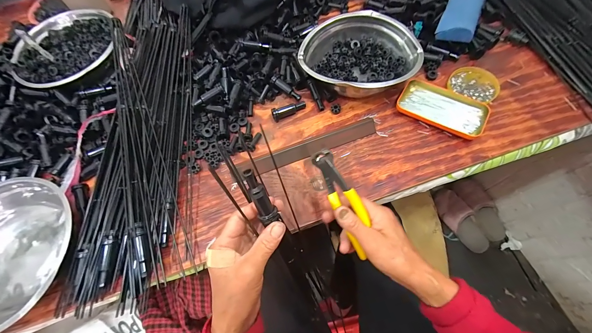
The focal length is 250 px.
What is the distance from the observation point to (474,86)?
0.478 meters

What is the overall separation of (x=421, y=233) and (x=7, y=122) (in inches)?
46.73

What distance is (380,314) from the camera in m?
0.453

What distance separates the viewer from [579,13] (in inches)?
19.29

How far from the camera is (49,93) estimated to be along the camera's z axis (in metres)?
0.523

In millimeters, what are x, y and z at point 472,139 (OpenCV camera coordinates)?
(299, -45, 430)

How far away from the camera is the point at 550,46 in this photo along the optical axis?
0.492 meters

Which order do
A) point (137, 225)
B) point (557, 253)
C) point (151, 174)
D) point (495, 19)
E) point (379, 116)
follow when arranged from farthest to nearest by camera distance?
point (557, 253) > point (495, 19) > point (379, 116) > point (151, 174) > point (137, 225)

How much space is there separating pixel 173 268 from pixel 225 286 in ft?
0.574

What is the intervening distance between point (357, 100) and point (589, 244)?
0.933 meters

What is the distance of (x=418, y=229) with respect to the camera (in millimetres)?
972

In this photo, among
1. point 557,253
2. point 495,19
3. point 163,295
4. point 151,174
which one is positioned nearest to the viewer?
point 151,174

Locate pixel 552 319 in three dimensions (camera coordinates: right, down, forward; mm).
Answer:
(973, 579, 966)

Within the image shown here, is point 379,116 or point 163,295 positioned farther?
point 163,295

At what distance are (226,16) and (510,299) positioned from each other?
136.9 centimetres

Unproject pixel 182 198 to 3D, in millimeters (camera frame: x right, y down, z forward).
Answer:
(-192, 55, 430)

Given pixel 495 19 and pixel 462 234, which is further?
pixel 462 234

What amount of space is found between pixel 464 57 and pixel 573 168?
579 millimetres

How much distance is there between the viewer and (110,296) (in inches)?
15.14

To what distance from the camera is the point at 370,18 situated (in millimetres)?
486

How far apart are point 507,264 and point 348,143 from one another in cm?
106.6

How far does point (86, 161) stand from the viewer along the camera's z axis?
470 millimetres

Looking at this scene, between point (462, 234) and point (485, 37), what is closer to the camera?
point (485, 37)
